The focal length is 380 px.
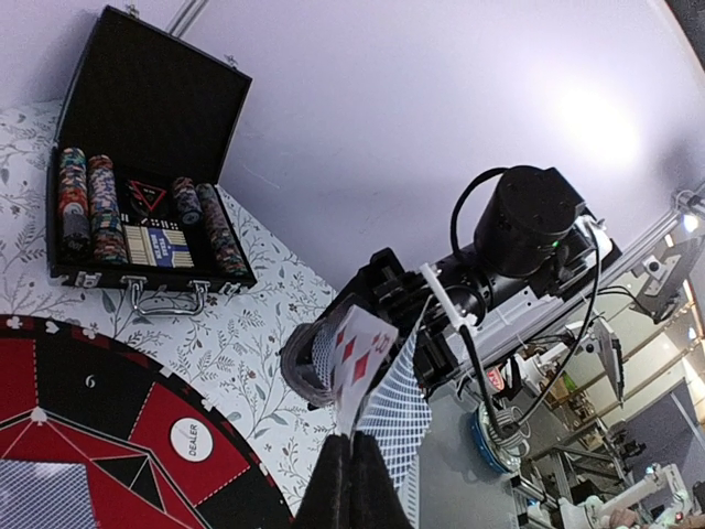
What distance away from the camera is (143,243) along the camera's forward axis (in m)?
0.424

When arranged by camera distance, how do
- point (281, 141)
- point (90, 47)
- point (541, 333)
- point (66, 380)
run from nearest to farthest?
1. point (66, 380)
2. point (90, 47)
3. point (281, 141)
4. point (541, 333)

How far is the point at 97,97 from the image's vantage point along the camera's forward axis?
40.8 centimetres

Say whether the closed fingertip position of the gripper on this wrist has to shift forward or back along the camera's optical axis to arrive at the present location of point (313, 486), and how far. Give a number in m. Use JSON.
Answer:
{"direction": "back", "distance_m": 0.027}

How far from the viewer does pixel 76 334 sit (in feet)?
0.999

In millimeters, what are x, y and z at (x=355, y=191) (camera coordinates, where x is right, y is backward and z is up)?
(12, -725, 134)

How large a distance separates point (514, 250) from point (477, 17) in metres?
0.547

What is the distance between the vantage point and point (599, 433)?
2.828 meters

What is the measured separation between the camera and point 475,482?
2.119ft

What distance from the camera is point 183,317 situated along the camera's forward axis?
434 millimetres

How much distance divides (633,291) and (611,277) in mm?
75

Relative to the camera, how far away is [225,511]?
0.300 m

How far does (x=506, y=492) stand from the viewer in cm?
70.5

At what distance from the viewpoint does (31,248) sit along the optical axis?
1.025ft

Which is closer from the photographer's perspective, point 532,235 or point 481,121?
point 532,235

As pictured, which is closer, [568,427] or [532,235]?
[532,235]

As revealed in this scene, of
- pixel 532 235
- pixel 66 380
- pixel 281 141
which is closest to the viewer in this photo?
pixel 532 235

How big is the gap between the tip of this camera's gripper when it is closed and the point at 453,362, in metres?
0.159

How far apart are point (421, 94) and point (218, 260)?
45.0 cm

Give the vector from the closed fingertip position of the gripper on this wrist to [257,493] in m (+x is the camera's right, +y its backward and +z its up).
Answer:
(-0.099, -0.248, -0.198)

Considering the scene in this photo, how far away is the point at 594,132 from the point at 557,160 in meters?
0.098

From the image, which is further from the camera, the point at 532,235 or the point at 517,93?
the point at 517,93

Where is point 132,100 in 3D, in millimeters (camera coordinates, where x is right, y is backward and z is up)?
(-317, -454, 233)

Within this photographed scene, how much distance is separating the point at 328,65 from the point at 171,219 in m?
0.394

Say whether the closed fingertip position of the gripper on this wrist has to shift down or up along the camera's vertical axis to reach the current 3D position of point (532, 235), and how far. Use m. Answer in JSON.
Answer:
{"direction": "up", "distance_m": 0.067}

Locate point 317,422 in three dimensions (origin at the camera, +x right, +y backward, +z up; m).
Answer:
(-0.043, -0.485, -0.225)

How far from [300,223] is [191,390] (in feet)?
1.511
